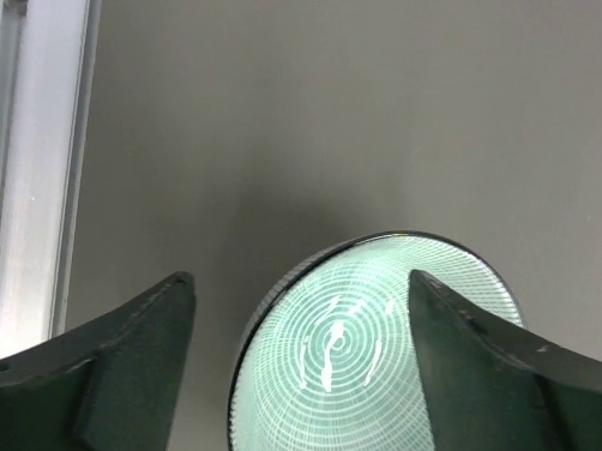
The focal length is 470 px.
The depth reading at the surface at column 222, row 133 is 184 millimetres.
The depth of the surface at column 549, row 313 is 246 millimetres.
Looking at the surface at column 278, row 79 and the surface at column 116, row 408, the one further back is the surface at column 278, row 79.
